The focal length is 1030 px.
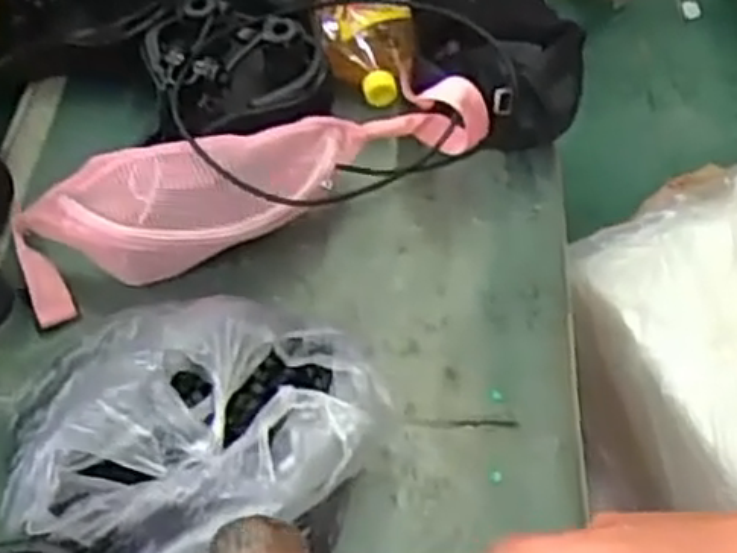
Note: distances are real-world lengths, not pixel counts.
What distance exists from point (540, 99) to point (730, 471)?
1.258ft

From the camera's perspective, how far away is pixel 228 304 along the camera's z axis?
0.79 m

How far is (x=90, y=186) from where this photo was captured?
857 millimetres

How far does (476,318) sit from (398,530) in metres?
0.20

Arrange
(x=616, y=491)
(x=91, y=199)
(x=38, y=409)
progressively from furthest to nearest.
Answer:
(x=616, y=491) > (x=91, y=199) > (x=38, y=409)

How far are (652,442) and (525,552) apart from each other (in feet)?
2.02

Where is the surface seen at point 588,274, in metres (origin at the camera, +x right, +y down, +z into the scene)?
(0.243, -0.003, 1.146)

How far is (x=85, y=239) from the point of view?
0.85 metres

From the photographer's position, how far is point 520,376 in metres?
0.83

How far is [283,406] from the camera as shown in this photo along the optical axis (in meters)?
0.69

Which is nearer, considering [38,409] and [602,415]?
[38,409]

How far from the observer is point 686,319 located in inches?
41.70

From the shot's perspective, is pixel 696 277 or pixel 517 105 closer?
pixel 517 105

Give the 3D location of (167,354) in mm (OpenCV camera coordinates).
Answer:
(-137, 53, 699)

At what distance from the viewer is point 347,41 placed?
40.14 inches

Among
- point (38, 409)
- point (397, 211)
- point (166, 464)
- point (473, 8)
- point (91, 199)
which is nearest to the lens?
point (166, 464)

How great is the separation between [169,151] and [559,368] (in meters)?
0.36

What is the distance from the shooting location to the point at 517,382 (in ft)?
2.70

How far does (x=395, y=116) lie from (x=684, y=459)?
0.43m

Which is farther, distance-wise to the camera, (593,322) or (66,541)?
(593,322)

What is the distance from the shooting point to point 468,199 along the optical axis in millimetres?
950

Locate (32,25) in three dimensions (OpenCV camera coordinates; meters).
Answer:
(-0.335, -0.251, 1.018)

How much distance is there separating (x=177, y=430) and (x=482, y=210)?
1.290ft
